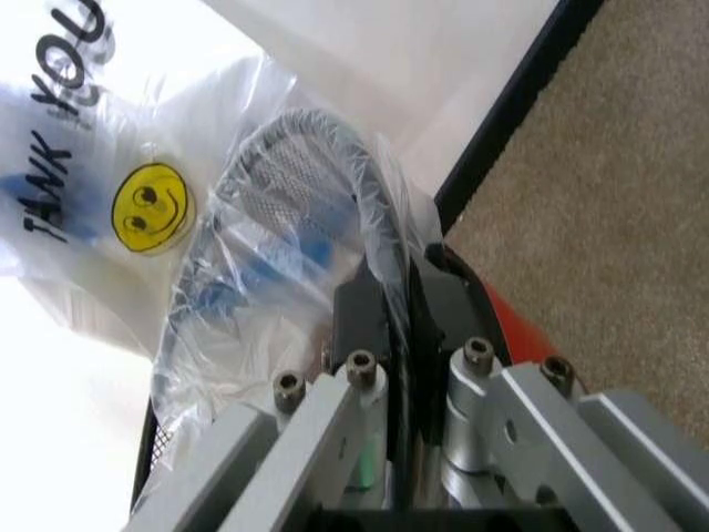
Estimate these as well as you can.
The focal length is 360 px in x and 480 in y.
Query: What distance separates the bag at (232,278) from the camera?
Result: 219 millimetres
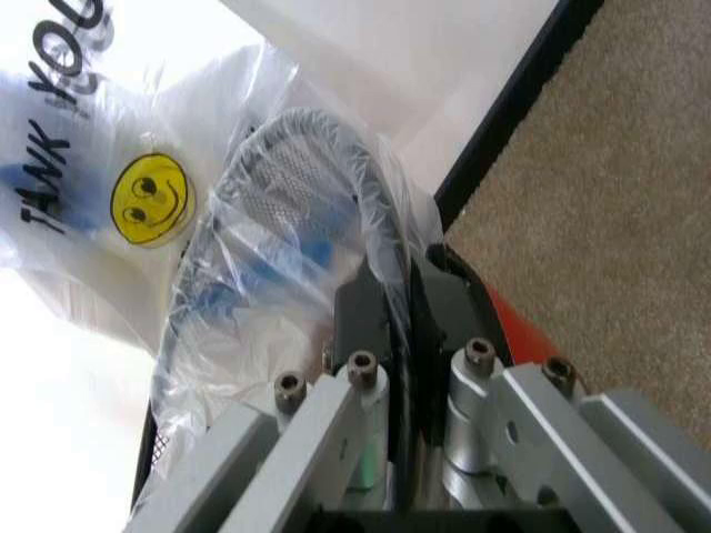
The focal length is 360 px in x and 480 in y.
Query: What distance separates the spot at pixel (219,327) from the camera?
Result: 223 millimetres
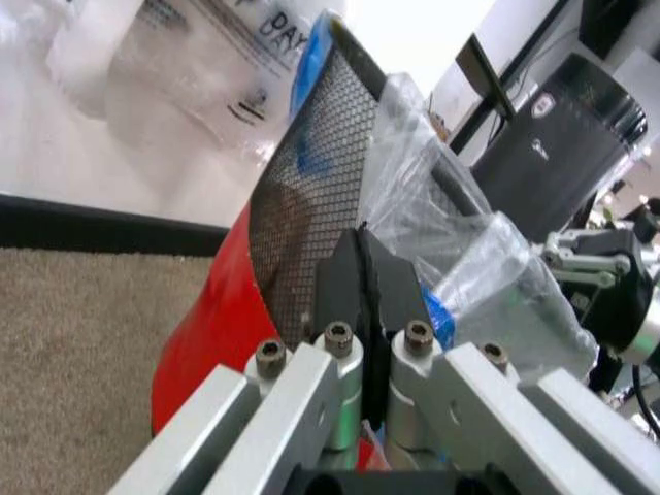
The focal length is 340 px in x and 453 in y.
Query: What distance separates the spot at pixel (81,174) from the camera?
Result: 362 millimetres
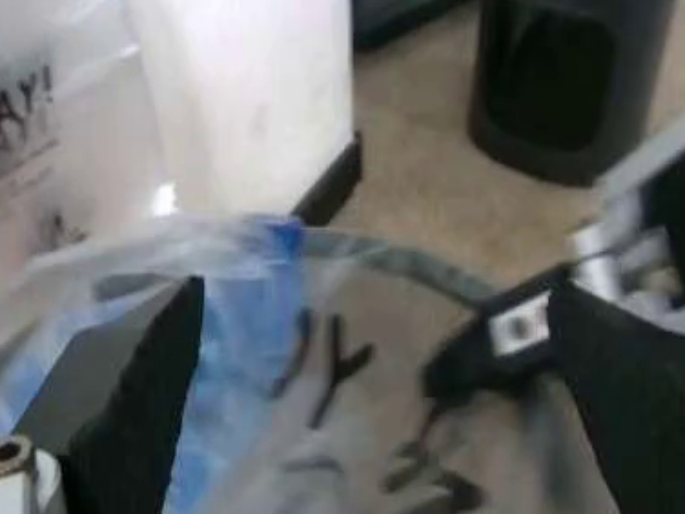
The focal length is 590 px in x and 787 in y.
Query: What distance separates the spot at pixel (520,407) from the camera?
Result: 192 millimetres
